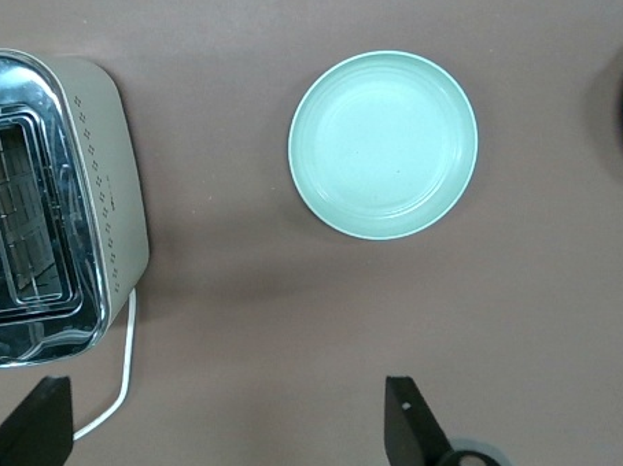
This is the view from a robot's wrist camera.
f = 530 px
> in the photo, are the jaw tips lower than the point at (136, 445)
no
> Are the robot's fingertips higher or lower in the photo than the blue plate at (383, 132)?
lower
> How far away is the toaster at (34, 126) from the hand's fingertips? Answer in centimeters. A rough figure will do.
30 cm
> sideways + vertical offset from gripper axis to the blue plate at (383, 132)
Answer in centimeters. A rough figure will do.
14 cm to the right, then 8 cm up
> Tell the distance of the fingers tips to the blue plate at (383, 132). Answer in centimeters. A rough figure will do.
45 cm
